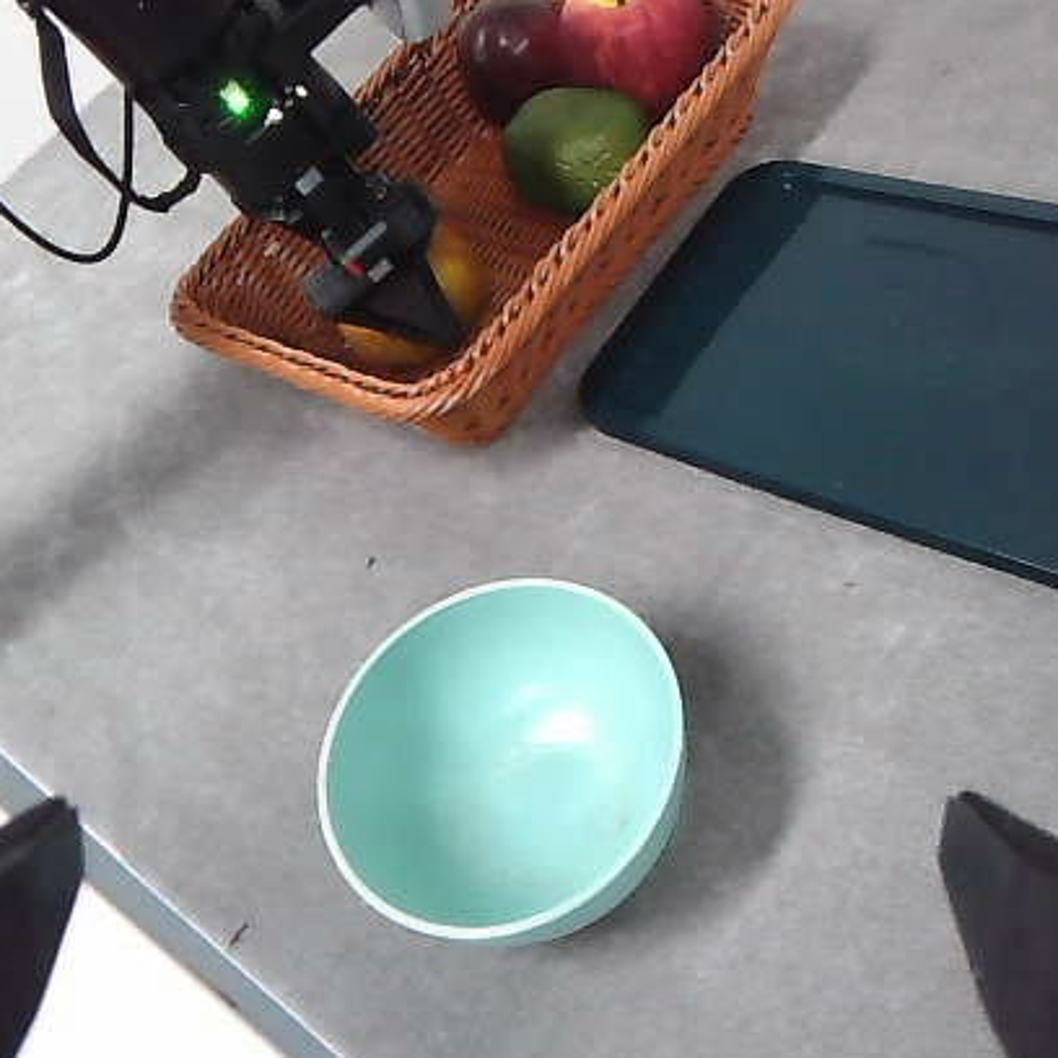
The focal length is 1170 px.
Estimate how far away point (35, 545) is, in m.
0.578
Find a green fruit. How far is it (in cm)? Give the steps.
Location: (576, 146)
Edge pixels: (521, 195), (615, 91)
Size in the image = √((615 − 521)² + (195 − 91)²) = 140 px
Physical size ≈ 6.2 cm
Depth = focal length × physical size / size in the image = 1170 × 6.2 / 140 = 51.8 cm
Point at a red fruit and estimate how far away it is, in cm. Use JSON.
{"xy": [636, 27], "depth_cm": 52.5}
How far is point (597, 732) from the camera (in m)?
0.410
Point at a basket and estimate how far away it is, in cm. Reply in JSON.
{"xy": [491, 361], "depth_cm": 45.3}
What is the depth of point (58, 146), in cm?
81.0
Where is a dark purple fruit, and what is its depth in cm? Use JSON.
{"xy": [506, 47], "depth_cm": 56.3}
